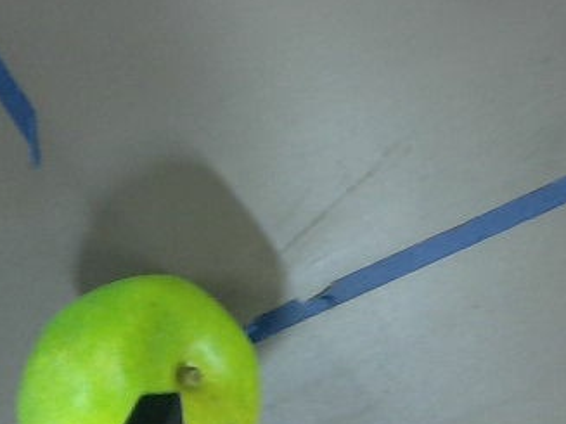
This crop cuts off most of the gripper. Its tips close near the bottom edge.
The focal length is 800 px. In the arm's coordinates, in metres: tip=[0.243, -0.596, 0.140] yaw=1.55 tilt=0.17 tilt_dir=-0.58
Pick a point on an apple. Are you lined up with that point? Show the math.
Apple: at (149, 333)
Where the gripper would land: (430, 184)
Error right in the picture ≈ -0.092 m
Error up in the picture ≈ -0.036 m
Picture right, in the arm's axes = (cos(yaw), sin(yaw)) = (cos(1.55), sin(1.55)) = (0.021, 1.000)
Picture up, in the arm's axes = (-sin(yaw), cos(yaw)) = (-1.000, 0.021)
Move = error right × picture right + error up × picture up = -0.092 × (0.021, 1.000) + (-0.036) × (-1.000, 0.021) = (0.034, -0.093) m
Target = tip + move = (0.243, -0.596) + (0.034, -0.093) = (0.277, -0.689) m
Distance to move = √(0.034² + (-0.093)²) = 0.099 m
Lined up (within 0.02 m)? 0.099 ≥ 0.02, so no
